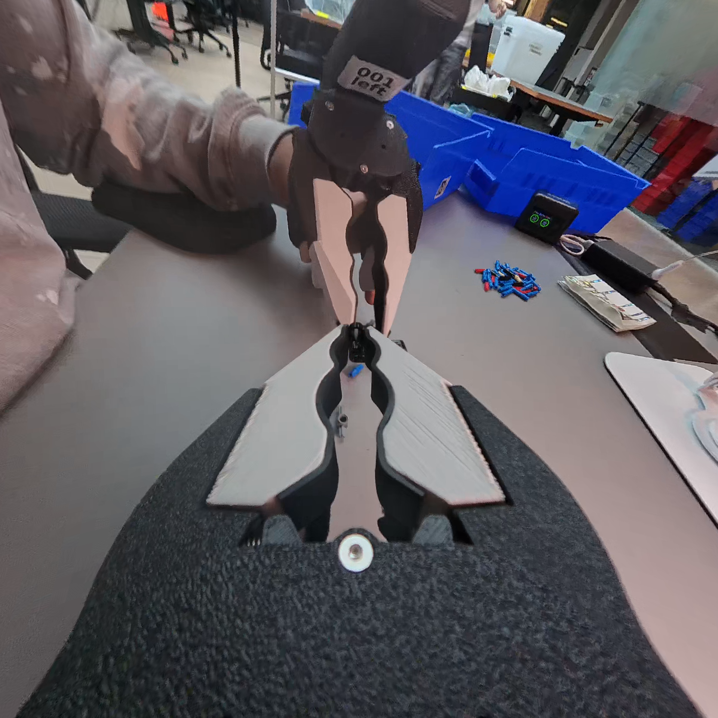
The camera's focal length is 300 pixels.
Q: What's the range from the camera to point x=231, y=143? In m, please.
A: Around 0.266 m.
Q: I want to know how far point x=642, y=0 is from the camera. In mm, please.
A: The depth is 3914 mm.
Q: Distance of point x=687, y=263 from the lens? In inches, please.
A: The depth is 118.2 in.
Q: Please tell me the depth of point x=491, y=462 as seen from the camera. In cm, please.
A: Depth: 7.2 cm.
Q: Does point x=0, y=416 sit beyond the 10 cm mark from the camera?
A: Yes
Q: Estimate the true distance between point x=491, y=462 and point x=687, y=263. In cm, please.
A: It's about 447.9 cm.
